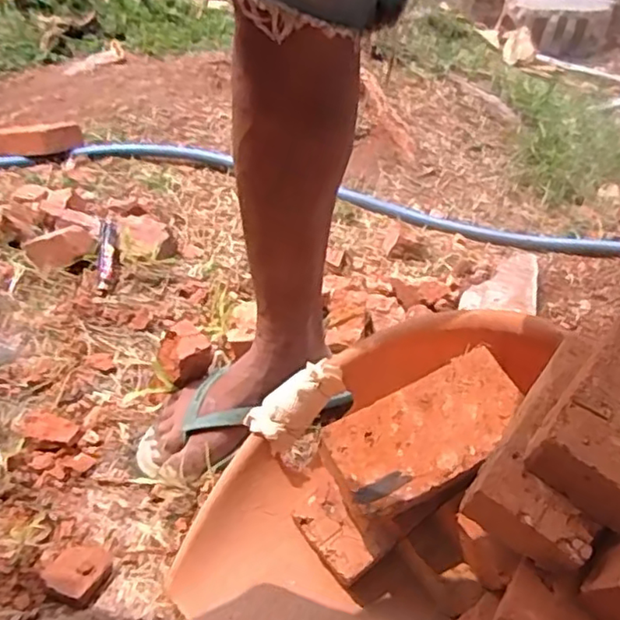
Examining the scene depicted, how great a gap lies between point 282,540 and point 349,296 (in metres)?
0.332

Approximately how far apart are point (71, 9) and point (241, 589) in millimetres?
1755

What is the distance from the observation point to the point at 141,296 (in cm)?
84.9

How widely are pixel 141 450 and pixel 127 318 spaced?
0.742 feet

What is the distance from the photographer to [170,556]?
55.2 cm

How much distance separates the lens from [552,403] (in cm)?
41.7

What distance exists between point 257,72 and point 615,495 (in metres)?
0.378

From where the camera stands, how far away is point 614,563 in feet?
1.139

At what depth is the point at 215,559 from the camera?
0.519 metres

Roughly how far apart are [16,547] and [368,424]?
330mm

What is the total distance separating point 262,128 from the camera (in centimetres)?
49.5

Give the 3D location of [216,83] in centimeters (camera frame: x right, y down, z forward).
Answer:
(-19.3, -48.0, 144.0)

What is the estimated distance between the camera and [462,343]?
529 mm

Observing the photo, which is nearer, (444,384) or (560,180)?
(444,384)

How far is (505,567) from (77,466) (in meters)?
0.418

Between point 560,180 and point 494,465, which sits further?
point 560,180

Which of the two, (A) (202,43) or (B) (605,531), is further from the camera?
(A) (202,43)

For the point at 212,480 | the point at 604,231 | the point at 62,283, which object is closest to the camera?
the point at 212,480

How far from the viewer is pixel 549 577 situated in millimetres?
388

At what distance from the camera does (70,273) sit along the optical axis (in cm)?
87.9

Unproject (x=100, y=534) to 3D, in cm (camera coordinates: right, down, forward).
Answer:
(-18.6, 20.4, 56.9)

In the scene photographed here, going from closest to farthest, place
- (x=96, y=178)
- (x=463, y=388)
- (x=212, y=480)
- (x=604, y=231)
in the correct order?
(x=463, y=388) < (x=212, y=480) < (x=604, y=231) < (x=96, y=178)

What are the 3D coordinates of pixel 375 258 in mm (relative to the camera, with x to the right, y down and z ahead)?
(102, -75, 944)
